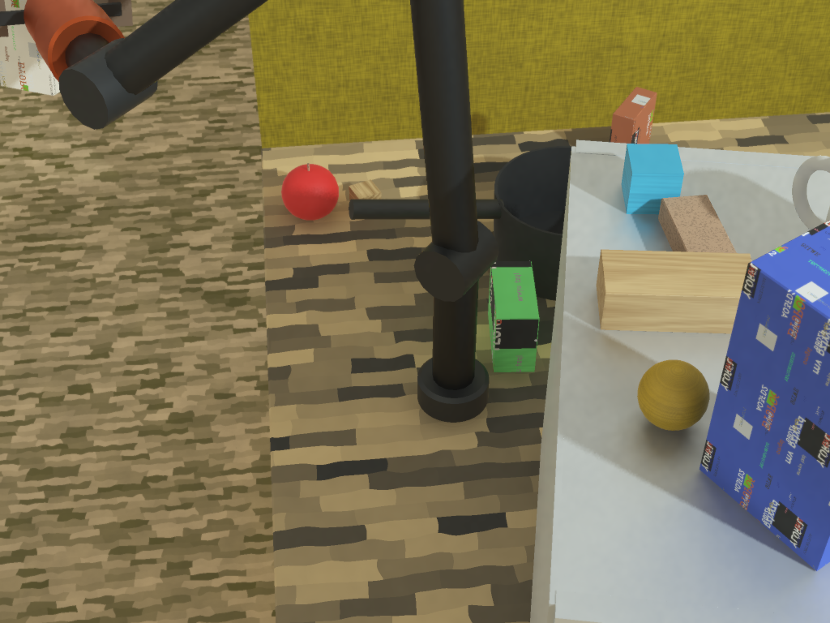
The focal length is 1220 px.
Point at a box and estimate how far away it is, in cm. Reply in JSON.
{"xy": [693, 225], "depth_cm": 86.2}
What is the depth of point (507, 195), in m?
1.430
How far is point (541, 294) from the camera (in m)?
1.368
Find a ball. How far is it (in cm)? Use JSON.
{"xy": [673, 395], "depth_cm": 71.7}
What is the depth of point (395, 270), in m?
1.407
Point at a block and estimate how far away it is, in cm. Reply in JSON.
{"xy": [669, 290], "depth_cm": 79.3}
